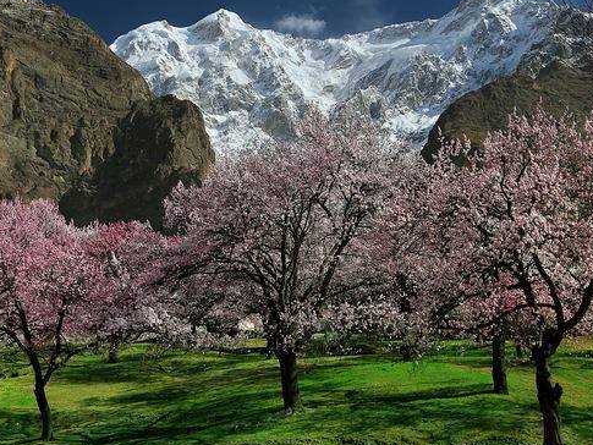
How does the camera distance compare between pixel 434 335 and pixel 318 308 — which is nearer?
pixel 434 335

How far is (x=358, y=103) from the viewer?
40680mm

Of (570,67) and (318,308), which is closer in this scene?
(570,67)

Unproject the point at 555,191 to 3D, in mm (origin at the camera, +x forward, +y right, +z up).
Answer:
(17818, 7263, 878)

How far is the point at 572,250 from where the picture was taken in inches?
708

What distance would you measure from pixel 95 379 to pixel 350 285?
1917 centimetres

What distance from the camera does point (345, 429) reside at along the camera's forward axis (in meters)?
22.4

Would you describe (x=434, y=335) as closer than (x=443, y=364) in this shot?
Yes

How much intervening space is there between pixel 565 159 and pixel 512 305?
552 cm

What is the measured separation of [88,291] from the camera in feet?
81.8

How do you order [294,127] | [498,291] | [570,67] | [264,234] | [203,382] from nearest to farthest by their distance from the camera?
1. [570,67]
2. [498,291]
3. [264,234]
4. [294,127]
5. [203,382]

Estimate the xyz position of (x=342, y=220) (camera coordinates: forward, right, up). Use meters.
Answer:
(26.48, 1.94, 0.08)

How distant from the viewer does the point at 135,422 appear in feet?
90.1

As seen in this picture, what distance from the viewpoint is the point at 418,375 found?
30.0 m

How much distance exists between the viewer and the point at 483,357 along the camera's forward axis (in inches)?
1467

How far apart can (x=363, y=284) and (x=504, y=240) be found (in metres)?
12.7

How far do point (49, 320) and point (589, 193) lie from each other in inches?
813

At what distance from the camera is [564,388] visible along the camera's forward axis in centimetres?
2775

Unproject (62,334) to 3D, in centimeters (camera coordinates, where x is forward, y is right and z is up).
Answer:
(2648, -980, -469)

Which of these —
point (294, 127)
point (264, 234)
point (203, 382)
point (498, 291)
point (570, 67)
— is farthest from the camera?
point (203, 382)

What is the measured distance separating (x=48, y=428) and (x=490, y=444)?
16.7 metres

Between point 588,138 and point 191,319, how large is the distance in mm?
17589

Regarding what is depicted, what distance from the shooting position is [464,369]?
3170 centimetres
